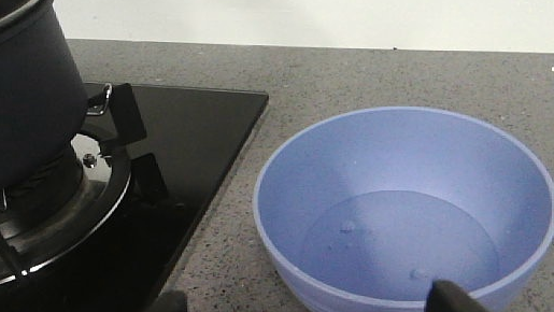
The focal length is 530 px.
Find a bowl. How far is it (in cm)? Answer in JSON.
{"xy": [382, 202], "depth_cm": 33.6}
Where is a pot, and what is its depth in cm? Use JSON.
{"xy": [23, 96], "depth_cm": 29.5}
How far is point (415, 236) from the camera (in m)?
0.32
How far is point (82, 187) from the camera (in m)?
0.38
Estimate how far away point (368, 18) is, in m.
0.52
